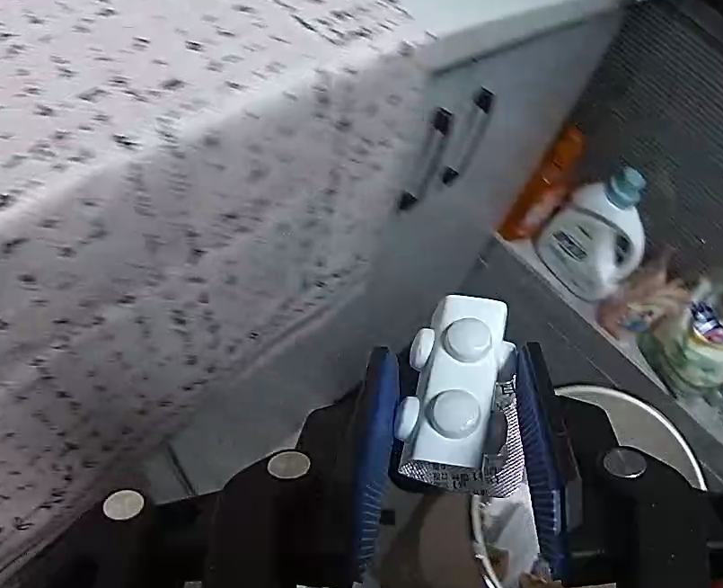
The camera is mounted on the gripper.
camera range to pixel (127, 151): 0.218 m.
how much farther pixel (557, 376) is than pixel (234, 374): 0.615 m.
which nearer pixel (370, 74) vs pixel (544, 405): Pixel (544, 405).
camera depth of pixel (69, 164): 0.206 m.
